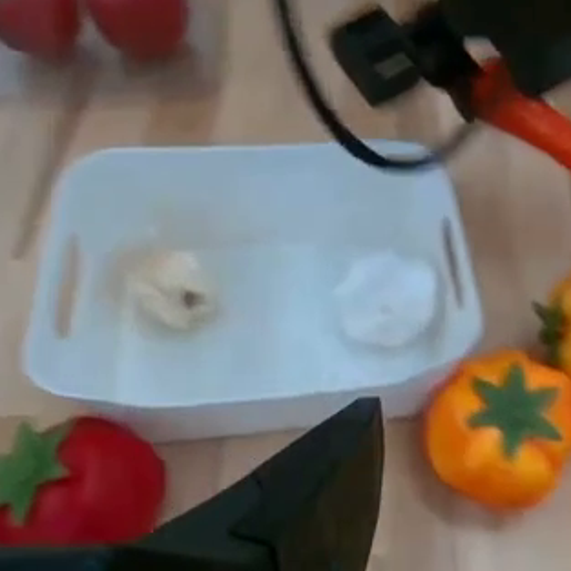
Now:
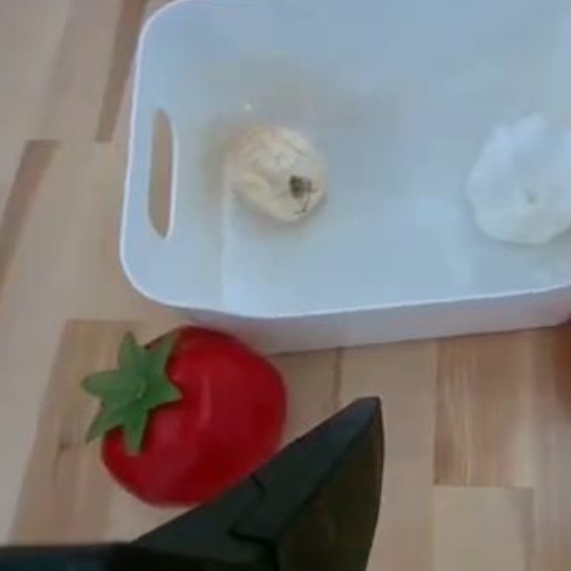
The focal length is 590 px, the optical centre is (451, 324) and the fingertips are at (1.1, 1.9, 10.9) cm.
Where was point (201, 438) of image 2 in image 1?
[84, 510]
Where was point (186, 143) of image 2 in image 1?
[94, 262]
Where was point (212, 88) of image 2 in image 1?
[122, 220]
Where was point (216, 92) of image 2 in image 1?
[125, 223]
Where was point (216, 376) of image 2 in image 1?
[103, 458]
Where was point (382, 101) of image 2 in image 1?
[266, 236]
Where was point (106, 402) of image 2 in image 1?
out of view
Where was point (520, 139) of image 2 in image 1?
[377, 269]
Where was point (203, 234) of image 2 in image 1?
[104, 337]
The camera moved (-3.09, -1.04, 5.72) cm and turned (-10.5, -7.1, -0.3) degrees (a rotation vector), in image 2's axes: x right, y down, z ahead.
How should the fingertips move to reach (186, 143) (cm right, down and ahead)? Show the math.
In image 1: (94, 262)
Lens distortion: small, but the parallax is too slight for a reliable depth
Depth by eye ≈ 26.0 cm
Right of the camera = (x − centre x) × depth ÷ focal length = (186 − 451) × 26.0 ÷ 590 = -11.7 cm
Down from the camera = (y − centre y) × depth ÷ focal length = (143 − 324) × 26.0 ÷ 590 = -8.0 cm
Offset = (right, down, depth) − fingertips = (-11.7, -8.0, 26.0) − (1.1, 1.9, 10.9) = (-12.8, -9.9, 15.1) cm
Between the fingers? no
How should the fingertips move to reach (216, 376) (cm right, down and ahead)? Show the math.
In image 1: (103, 458)
Lens distortion: small
Corrected for the turn = (103, 458) rotated by (10.5, 7.1, 0.3) degrees = (202, 341)
Parallax in y = 341 − 376 = -35 px
Pixels from centre = 341 − 324 = 17 px
Depth = (focal length × move down − pixels from centre × move ahead) ÷ parallax = (590 × (-1.04) − 17 × 5.72) ÷ (-35) = (-613.6 − 97.24) ÷ (-35) = -710.84 ÷ (-35) = 20.3 cm
Right of the camera = (x − centre x) × depth ÷ focal length = (216 − 451) × 20.3 ÷ 590 = -8.1 cm
Down from the camera = (y − centre y) × depth ÷ focal length = (376 − 324) × 20.3 ÷ 590 = 1.8 cm
Offset = (right, down, depth) − fingertips = (-8.1, 1.8, 20.3) − (1.1, 1.9, 10.9) = (-9.2, -0.1, 9.4) cm
Between the fingers? no
